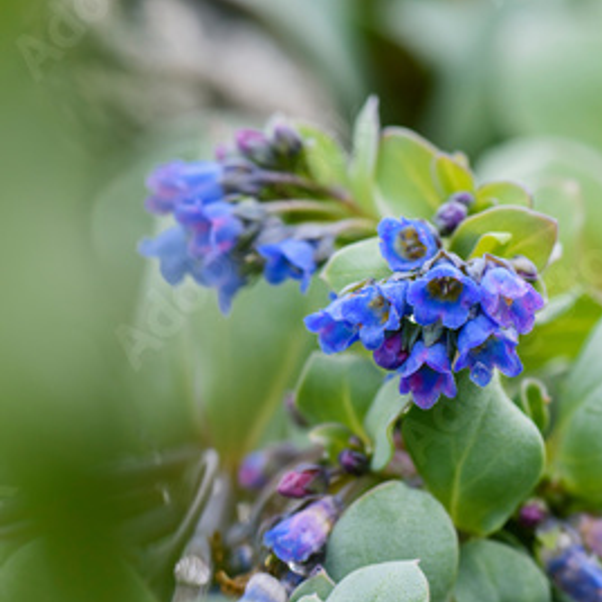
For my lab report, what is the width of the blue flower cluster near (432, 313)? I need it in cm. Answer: 5.4 cm
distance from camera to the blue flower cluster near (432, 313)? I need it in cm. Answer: 42.7 cm
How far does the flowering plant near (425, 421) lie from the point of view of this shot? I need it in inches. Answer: 17.7 in
